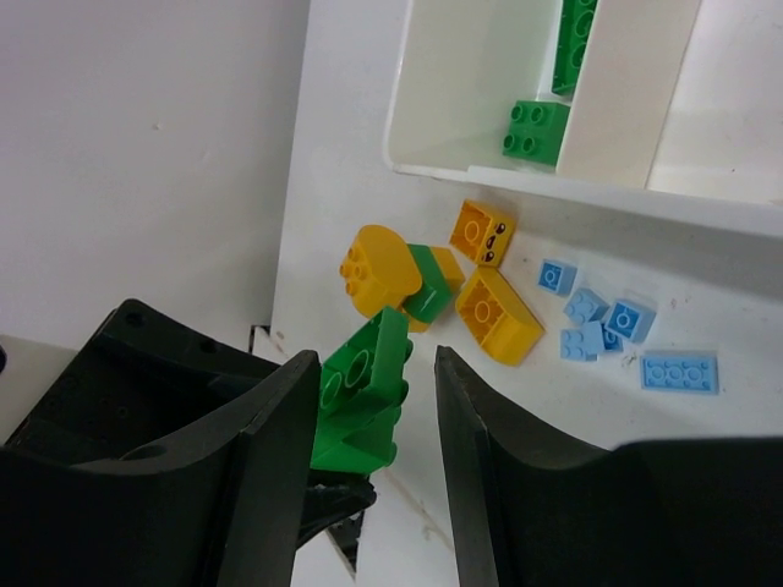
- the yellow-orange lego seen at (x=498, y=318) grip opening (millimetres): 36
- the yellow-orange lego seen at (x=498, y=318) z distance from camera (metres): 0.28
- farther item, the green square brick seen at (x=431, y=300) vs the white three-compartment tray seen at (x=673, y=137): green square brick
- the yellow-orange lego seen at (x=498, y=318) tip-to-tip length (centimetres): 6
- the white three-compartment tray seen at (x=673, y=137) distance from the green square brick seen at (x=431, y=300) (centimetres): 17
